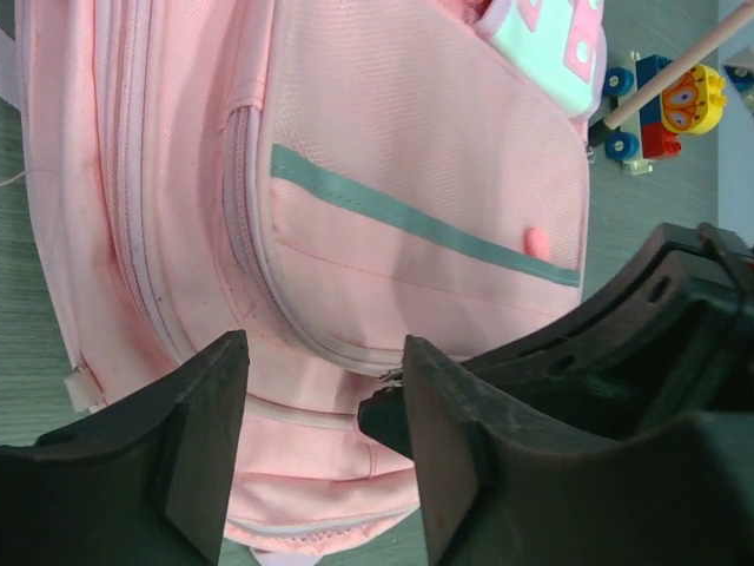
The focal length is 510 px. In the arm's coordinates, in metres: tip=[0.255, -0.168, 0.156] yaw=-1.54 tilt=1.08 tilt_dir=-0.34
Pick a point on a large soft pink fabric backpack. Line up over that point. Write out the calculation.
Large soft pink fabric backpack: at (397, 153)
Going straight down, the gripper lands at: (292, 345)
Offset right in the image ≈ 0.051 m
Offset up in the image ≈ 0.075 m
Image right, in the arm's axes = (cos(yaw), sin(yaw)) = (cos(-1.54), sin(-1.54)) = (0.031, -1.000)
Image up, in the arm's axes = (-sin(yaw), cos(yaw)) = (1.000, 0.031)
Move = offset right · image right + offset up · image up = 0.051 · (0.031, -1.000) + 0.075 · (1.000, 0.031) = (0.077, -0.049) m
Goal = tip + move = (0.255, -0.168) + (0.077, -0.049) = (0.332, -0.217) m
Length of the move = √(0.077² + (-0.049)²) = 0.091 m
Already lined up (within 0.02 m)? 0.091 ≥ 0.02, so no
